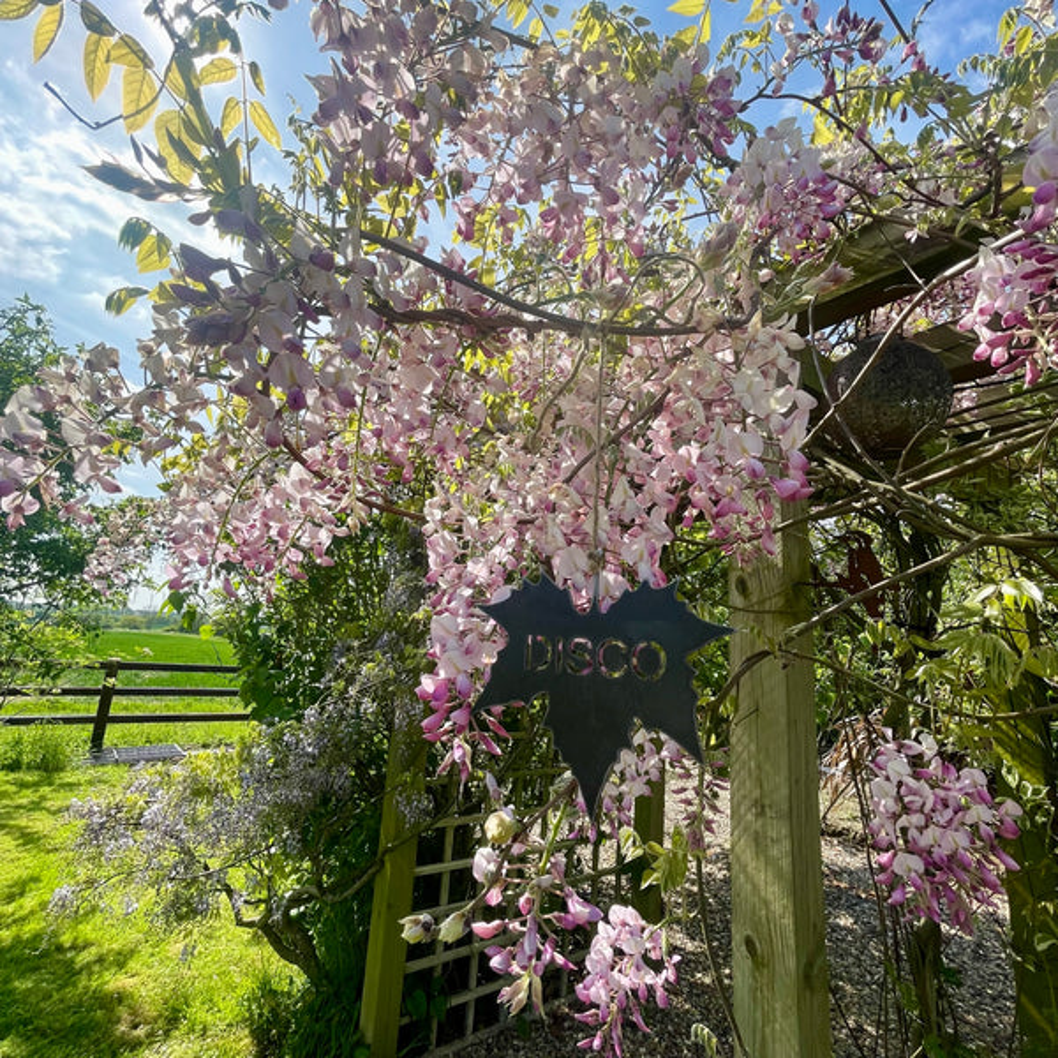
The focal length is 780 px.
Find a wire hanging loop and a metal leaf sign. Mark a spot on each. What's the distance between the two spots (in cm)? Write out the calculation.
Wire hanging loop: at (596, 466), depth ≈ 71.3 cm
Metal leaf sign: at (600, 670), depth ≈ 70.7 cm
Gap in the image plane ≈ 18.5 cm
Depth gap = 71.3 - 70.7 = 0.6 cm
Straight-line distance = sqrt(gap in the image plane^2 + depth gap^2) = sqrt(18.5^2 + 0.6^2) = 18.5 cm
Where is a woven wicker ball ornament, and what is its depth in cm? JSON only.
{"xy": [891, 395], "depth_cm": 118.8}
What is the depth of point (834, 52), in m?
1.495
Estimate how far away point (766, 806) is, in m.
1.027
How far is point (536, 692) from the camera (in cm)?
70.5
